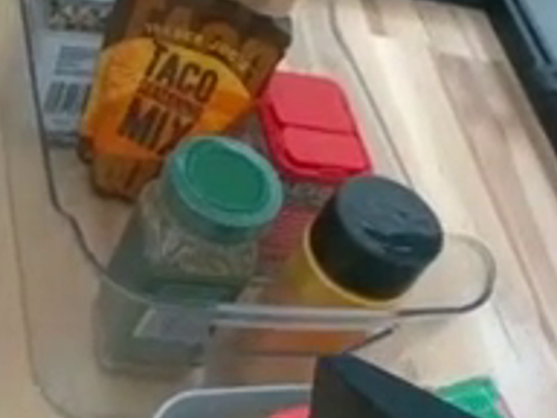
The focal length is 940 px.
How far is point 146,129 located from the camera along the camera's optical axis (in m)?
0.444

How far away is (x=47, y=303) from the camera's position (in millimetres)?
414

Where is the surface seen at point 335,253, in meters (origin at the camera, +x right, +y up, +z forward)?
(0.019, -0.017, 0.360)

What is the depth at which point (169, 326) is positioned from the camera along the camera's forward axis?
0.369 meters

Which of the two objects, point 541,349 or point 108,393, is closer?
point 108,393

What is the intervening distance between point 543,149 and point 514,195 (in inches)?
2.38

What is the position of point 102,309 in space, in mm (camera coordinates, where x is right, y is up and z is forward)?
(-74, -42, 390)

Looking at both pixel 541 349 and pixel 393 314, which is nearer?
pixel 393 314

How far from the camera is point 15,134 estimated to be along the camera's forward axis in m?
0.473

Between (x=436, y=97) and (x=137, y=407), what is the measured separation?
1.089 feet

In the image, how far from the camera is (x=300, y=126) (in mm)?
430

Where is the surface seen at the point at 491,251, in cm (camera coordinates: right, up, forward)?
(11.5, -2.4, 56.4)

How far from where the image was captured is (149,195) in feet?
1.170

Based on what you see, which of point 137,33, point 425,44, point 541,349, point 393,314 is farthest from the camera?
point 425,44

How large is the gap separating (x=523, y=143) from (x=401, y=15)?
0.418ft

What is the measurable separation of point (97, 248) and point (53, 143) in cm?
6.8

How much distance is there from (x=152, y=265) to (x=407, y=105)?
313mm

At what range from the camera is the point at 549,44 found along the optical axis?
27.87 inches

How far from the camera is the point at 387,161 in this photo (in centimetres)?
58.1

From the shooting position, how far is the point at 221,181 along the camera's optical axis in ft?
1.144

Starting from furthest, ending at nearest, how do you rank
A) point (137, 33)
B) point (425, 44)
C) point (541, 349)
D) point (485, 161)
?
point (425, 44) → point (485, 161) → point (541, 349) → point (137, 33)

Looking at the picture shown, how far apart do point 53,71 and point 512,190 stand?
302mm
